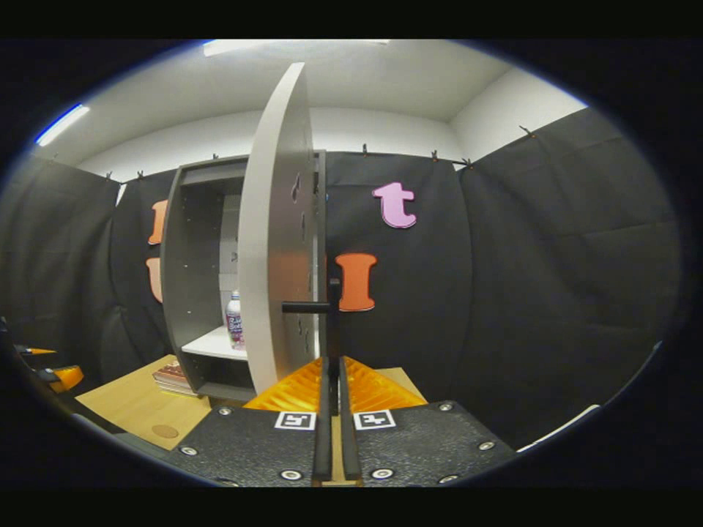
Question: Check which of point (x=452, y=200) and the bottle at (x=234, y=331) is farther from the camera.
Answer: Point (x=452, y=200).

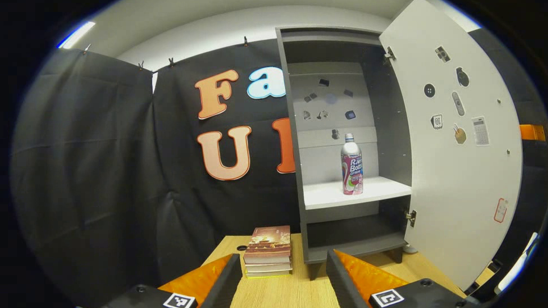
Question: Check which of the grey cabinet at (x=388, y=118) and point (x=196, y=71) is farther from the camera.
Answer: Point (x=196, y=71).

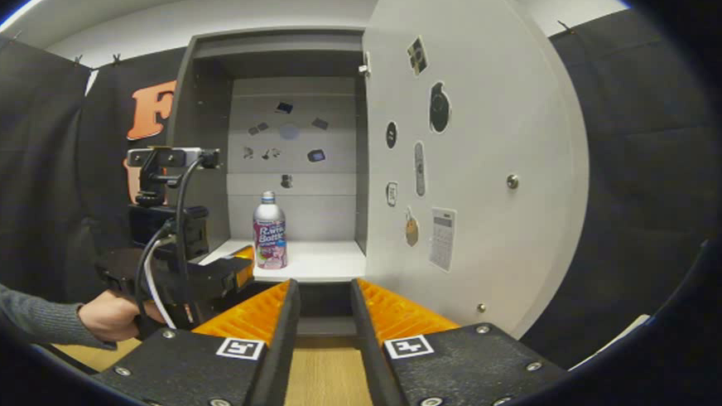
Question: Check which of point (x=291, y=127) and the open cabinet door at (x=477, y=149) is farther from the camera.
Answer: Point (x=291, y=127).

